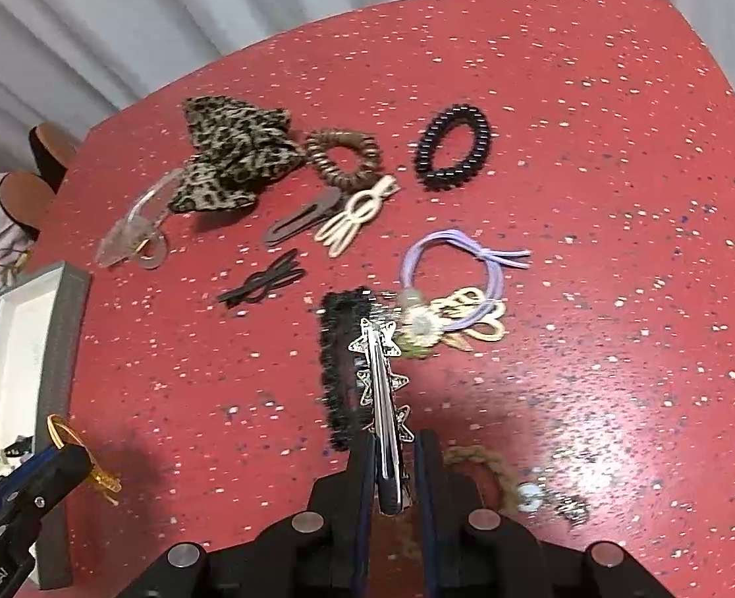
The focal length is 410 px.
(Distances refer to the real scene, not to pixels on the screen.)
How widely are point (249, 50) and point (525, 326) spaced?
1.331 ft

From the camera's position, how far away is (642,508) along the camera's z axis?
0.422ft

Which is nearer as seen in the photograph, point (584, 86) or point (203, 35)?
point (584, 86)

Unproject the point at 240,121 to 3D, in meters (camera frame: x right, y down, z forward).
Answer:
(-0.086, -0.121, 0.246)

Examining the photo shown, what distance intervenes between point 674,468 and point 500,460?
0.084m

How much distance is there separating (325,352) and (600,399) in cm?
13.1

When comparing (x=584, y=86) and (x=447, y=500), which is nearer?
(x=447, y=500)

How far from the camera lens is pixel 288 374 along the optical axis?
208 mm

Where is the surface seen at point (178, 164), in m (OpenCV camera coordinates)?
(-0.170, -0.124, 0.324)

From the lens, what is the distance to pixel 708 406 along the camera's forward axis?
133 millimetres

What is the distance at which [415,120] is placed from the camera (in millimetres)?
246

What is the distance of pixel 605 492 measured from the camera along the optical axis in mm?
138

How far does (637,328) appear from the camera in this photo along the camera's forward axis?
0.520 feet

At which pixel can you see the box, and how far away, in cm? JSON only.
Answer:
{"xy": [64, 339], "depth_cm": 27.8}

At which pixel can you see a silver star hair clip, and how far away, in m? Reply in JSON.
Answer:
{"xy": [378, 380], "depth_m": 0.129}

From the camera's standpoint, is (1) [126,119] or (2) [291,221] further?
(1) [126,119]

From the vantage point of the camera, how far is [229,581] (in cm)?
5.7

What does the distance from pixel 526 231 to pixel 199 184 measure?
0.652ft

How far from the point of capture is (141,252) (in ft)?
0.891
